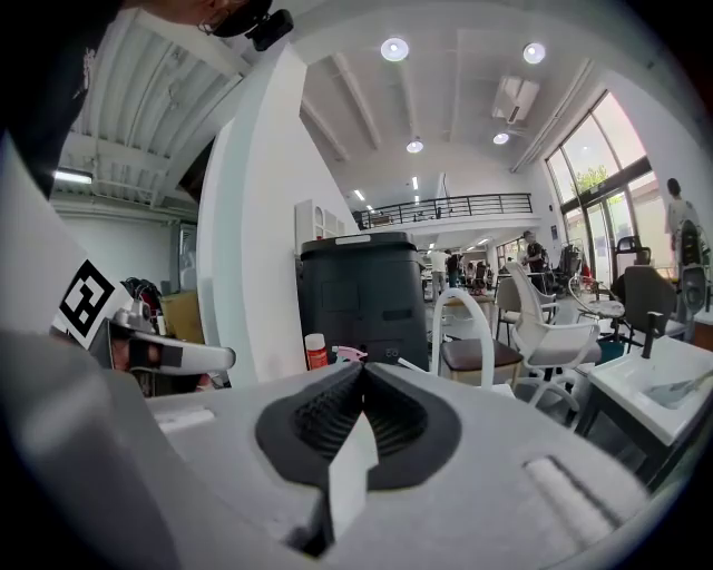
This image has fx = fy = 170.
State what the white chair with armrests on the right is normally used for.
Sitting on
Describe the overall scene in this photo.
A gripper is in the foreground of a large, bright indoor space with white walls, a high ceiling and an upper level with a railing. A big black bin stands near a white wall, with chairs and other furniture to its right. Several people are visible in the background, and tall windows line the right side.
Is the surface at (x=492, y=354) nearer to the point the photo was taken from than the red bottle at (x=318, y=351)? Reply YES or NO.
YES
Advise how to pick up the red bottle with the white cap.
Grip it gently around its body and keep it upright.
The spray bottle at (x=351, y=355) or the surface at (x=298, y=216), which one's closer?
the spray bottle at (x=351, y=355)
